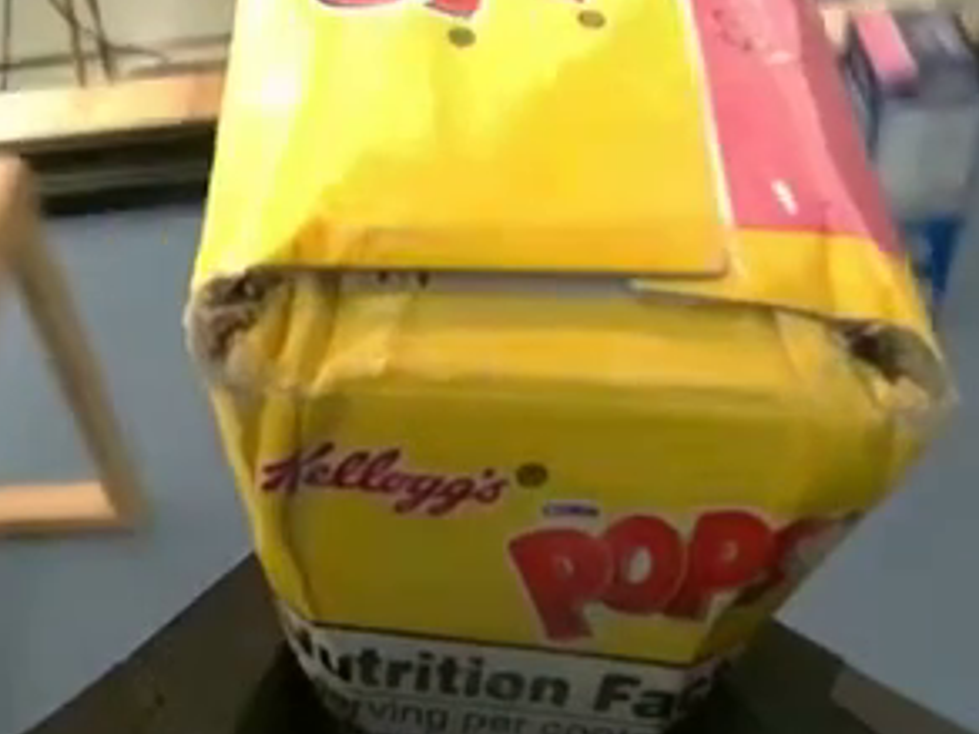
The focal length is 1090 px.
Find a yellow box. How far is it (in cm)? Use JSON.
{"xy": [561, 326], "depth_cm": 6.2}
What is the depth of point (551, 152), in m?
0.067
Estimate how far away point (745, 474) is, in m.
0.063
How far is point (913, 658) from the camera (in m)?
0.363
